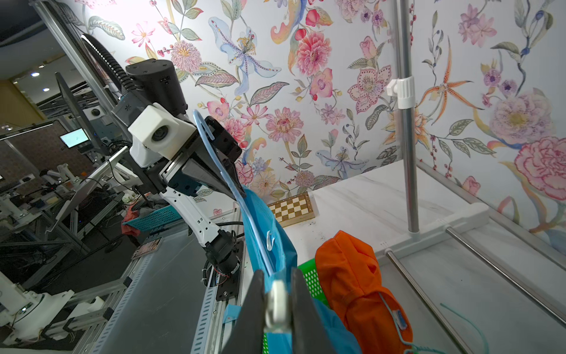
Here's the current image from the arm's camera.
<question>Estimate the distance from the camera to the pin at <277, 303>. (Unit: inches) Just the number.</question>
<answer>2.9</answer>
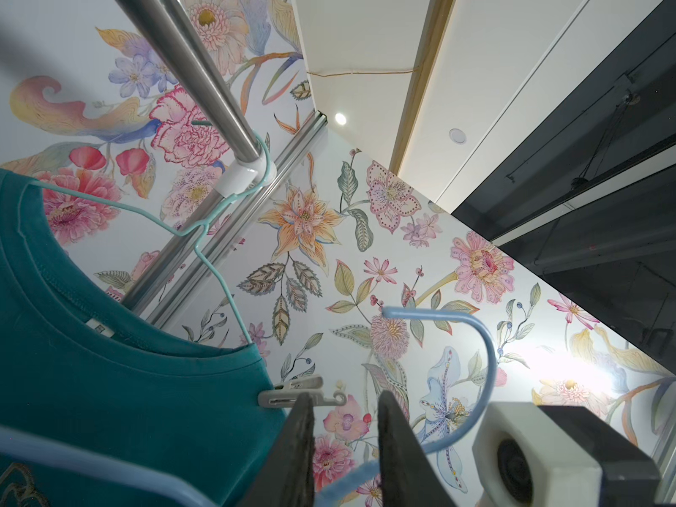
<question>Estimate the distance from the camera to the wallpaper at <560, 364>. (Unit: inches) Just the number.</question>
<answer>24.7</answer>
